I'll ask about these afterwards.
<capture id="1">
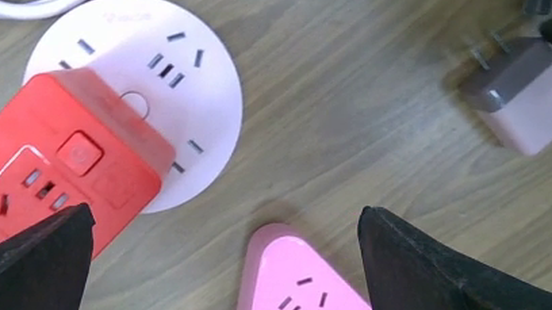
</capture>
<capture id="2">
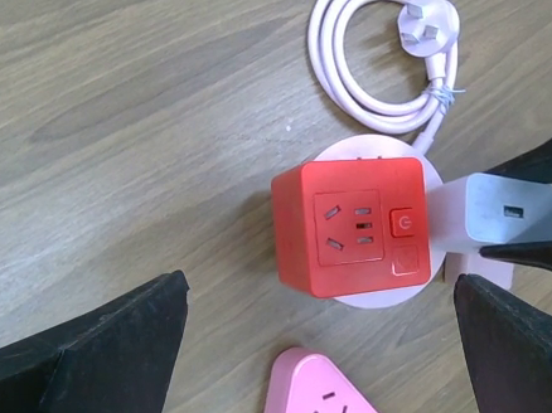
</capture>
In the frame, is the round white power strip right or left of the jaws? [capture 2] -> right
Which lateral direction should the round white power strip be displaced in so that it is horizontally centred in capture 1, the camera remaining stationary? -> right
